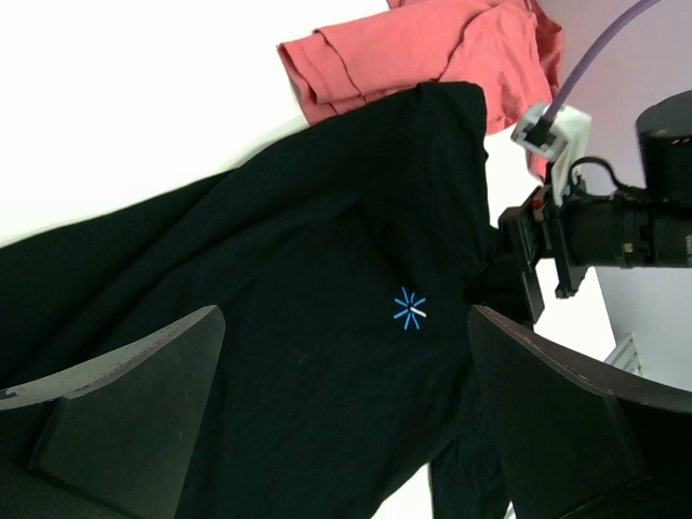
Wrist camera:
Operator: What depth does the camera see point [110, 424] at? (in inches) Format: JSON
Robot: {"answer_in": 3.2}
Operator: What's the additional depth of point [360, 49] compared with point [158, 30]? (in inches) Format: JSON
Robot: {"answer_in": 4.5}
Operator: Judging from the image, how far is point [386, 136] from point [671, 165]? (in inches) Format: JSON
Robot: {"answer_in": 10.7}
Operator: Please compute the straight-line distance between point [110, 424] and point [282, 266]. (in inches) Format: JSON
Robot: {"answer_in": 12.8}
